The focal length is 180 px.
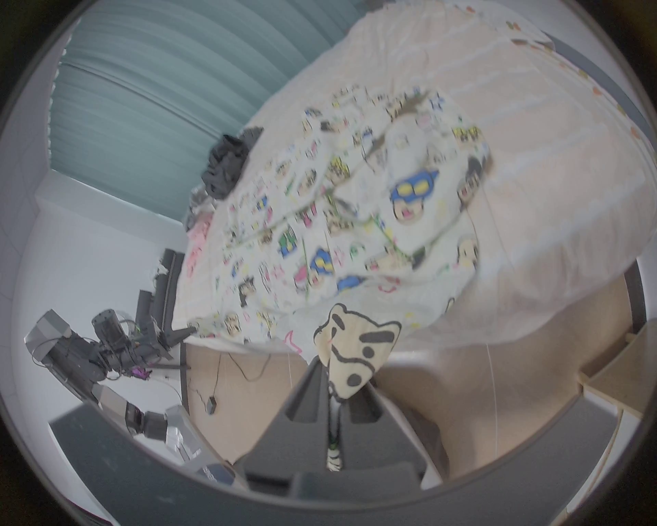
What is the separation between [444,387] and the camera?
0.384 metres

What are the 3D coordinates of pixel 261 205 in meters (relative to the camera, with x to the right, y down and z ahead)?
(-0.158, -0.137, 0.394)

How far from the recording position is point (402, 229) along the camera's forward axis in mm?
154

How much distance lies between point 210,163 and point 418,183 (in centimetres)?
81.0

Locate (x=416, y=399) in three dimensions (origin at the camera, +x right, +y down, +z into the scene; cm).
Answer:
(26.5, 40.4, 41.3)

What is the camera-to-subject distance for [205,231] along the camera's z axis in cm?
70.9

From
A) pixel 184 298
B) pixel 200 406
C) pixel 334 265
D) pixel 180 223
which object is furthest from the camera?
pixel 180 223

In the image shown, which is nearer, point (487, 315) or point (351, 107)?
point (487, 315)

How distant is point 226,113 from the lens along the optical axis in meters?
1.111

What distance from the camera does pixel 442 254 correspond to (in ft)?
0.445

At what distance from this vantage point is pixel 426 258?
5.62 inches

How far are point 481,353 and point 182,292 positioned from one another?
1.284 metres

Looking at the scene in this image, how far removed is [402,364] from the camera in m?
0.486

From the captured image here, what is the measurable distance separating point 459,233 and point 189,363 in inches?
112.41

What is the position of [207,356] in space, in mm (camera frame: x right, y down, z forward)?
(-1168, 907, 1396)

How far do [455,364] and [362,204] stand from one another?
1.683 ft

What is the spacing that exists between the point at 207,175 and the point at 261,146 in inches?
9.80

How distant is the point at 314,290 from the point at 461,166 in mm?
218

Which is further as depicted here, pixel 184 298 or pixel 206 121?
pixel 206 121

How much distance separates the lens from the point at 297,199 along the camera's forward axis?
0.284 m

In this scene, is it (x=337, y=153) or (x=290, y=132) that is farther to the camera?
(x=290, y=132)

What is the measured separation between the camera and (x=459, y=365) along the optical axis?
38.4 cm

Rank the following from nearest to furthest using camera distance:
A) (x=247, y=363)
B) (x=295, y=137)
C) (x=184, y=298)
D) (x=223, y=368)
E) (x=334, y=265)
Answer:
(x=334, y=265), (x=295, y=137), (x=184, y=298), (x=247, y=363), (x=223, y=368)
